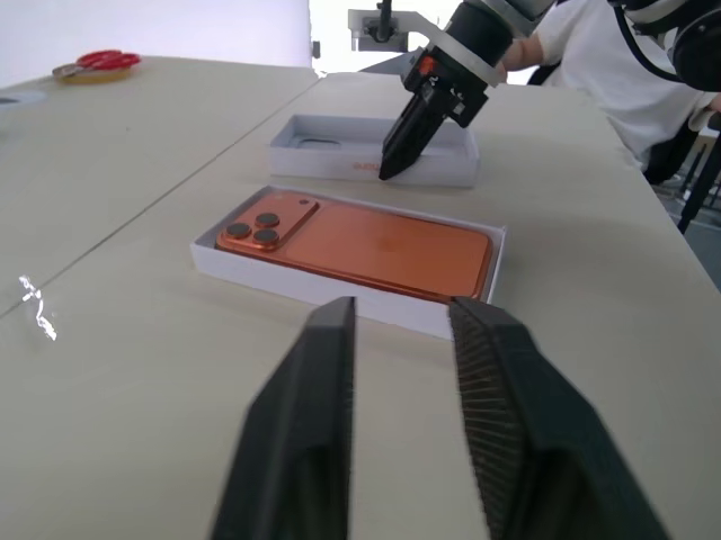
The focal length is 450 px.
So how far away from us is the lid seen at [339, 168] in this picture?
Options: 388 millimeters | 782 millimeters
388 millimeters

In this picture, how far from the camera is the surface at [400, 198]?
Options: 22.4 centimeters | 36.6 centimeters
36.6 centimeters

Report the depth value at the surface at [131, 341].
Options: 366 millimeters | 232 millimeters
232 millimeters

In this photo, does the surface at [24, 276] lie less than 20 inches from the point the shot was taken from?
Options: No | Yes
Yes

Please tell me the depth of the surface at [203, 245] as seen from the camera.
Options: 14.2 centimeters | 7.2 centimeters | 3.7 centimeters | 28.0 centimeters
28.0 centimeters

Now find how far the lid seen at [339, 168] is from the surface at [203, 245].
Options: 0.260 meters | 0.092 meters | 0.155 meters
0.155 meters

